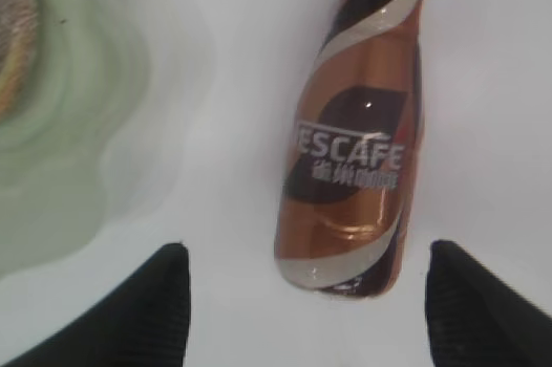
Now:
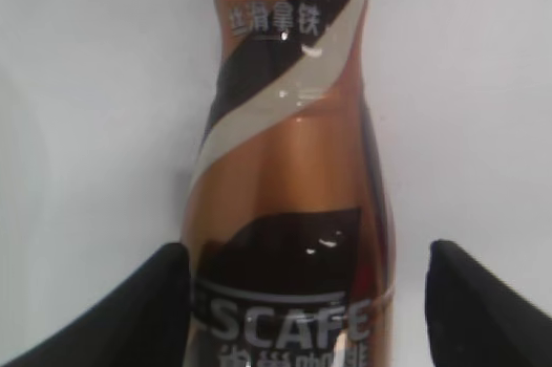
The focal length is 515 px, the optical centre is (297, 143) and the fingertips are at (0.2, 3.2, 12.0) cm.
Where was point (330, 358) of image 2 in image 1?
[375, 174]
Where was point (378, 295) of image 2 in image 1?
[409, 148]
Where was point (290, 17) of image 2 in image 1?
out of view
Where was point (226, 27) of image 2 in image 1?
out of view
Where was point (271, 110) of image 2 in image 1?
[364, 32]
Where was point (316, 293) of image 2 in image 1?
[374, 133]
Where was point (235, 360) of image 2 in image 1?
[322, 168]
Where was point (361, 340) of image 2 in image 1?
[395, 170]
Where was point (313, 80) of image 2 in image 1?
[391, 18]
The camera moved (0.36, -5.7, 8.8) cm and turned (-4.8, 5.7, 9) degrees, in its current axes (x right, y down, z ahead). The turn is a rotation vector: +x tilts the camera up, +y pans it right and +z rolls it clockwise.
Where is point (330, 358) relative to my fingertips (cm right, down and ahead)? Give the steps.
In image 1: (375, 174)
Lens distortion: small
Corrected for the turn = (375, 174) rotated by (4.8, -5.7, -9) degrees = (324, 122)
Parallax in y = 122 - 358 = -236 px
Pixels from centre = 122 - 143 = -21 px
Depth = (focal length · move down - pixels from centre · move ahead) / parallax = (515 · (-5.7) - (-21) · 8.8) / (-236) = (-2935.5 - (-184.8)) / (-236) = -2750.7 / (-236) = 11.7 cm
Right of the camera = (x - centre x) · depth / focal length = (330 - 297) · 11.7 / 515 = 0.7 cm
Down from the camera = (y - centre y) · depth / focal length = (358 - 143) · 11.7 / 515 = 4.9 cm
From the fingertips = (right, down, depth) - fingertips = (0.7, 4.9, 11.7) - (0.2, 3.2, 12.0) = (0.5, 1.7, -0.3) cm
Between the fingers? maybe
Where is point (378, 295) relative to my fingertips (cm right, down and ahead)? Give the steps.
In image 1: (409, 148)
Lens distortion: small
Corrected for the turn = (409, 148) rotated by (4.8, -5.7, -9) degrees = (353, 92)
Parallax in y = 92 - 295 = -203 px
Pixels from centre = 92 - 143 = -51 px
Depth = (focal length · move down - pixels from centre · move ahead) / parallax = (515 · (-5.7) - (-51) · 8.8) / (-203) = (-2935.5 - (-448.8)) / (-203) = -2486.7 / (-203) = 12.2 cm
Right of the camera = (x - centre x) · depth / focal length = (378 - 297) · 12.2 / 515 = 1.9 cm
Down from the camera = (y - centre y) · depth / focal length = (295 - 143) · 12.2 / 515 = 3.6 cm
From the fingertips = (right, down, depth) - fingertips = (1.9, 3.6, 12.2) - (0.2, 3.2, 12.0) = (1.7, 0.4, 0.2) cm
Between the fingers? yes
